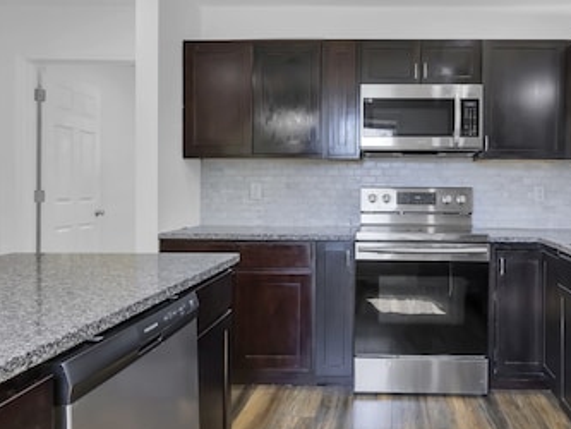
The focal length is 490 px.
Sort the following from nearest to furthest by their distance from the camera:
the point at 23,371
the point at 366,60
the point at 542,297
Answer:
1. the point at 23,371
2. the point at 542,297
3. the point at 366,60

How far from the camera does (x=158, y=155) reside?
297 cm

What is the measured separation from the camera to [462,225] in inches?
126

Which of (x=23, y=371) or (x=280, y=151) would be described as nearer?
(x=23, y=371)

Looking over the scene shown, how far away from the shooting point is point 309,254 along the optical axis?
2.93 metres

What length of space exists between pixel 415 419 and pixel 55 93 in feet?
11.4

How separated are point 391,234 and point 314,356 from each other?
0.85 m

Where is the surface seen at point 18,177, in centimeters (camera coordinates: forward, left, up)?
(390, 184, 28)

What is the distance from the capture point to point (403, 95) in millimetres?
3007

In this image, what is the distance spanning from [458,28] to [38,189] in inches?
128

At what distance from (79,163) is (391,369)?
306cm

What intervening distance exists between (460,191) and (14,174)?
10.3 ft

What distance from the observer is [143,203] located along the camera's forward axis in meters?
2.99

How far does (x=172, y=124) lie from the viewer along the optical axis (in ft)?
10.5

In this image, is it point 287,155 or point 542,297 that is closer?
point 542,297

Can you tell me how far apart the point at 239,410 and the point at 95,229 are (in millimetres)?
2497

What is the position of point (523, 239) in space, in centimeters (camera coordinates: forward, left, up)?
(264, -138, -15)

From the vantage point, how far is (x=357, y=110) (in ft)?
10.2

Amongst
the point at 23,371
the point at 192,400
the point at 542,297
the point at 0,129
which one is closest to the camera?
the point at 23,371

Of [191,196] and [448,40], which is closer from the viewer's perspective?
[448,40]

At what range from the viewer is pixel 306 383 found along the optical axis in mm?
2997

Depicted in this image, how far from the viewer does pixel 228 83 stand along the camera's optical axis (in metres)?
3.27

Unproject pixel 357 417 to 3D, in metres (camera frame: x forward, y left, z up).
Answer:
(2.58, -0.39, -1.05)
